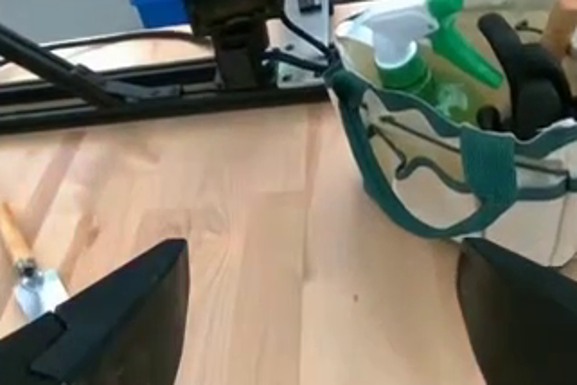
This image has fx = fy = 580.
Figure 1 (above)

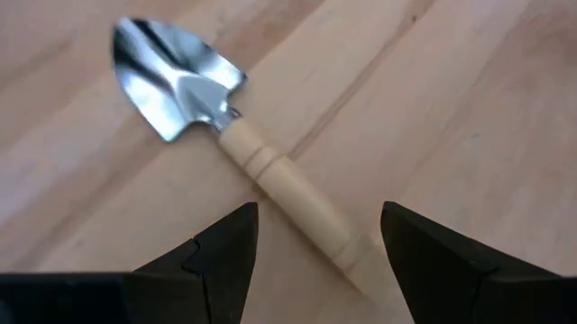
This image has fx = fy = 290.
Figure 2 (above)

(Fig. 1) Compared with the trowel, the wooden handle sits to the right in the photo.
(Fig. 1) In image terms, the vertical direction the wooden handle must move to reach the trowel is down.
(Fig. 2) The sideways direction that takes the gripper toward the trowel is left.
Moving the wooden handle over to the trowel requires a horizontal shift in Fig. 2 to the left.
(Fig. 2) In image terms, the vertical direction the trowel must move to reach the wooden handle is down.
